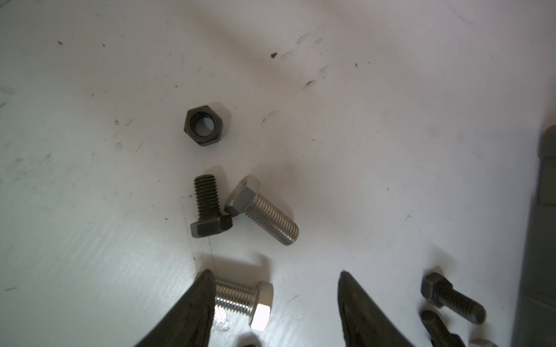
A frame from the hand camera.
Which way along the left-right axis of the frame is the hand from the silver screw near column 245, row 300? right
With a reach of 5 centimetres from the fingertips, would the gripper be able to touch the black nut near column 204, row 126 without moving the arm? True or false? False
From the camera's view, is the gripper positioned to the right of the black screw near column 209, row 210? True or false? True
